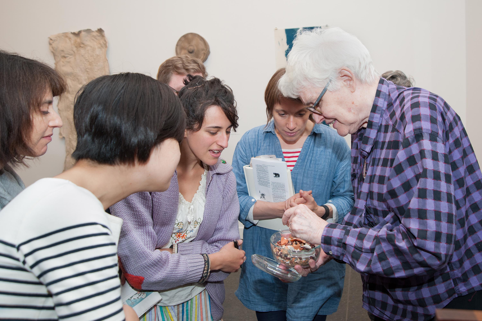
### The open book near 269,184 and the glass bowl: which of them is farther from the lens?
open book

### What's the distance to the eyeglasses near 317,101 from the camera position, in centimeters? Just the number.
123

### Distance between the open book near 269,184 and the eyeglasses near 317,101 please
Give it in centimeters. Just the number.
36

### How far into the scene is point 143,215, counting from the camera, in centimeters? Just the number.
115

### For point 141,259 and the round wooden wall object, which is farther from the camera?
round wooden wall object

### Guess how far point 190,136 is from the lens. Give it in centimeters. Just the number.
133

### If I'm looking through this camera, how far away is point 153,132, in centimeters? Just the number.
88

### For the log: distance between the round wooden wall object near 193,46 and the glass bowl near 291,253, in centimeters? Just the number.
196

